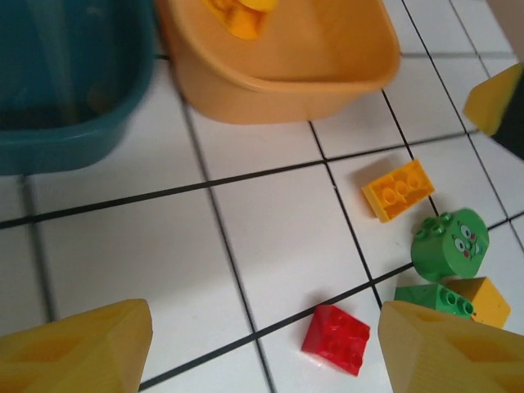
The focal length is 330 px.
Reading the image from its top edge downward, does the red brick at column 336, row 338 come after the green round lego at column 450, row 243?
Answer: yes
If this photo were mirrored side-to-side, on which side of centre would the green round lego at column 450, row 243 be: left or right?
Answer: left
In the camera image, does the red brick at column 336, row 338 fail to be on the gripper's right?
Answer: no
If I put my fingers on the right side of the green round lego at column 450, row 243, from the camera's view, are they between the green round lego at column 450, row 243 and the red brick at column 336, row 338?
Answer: no
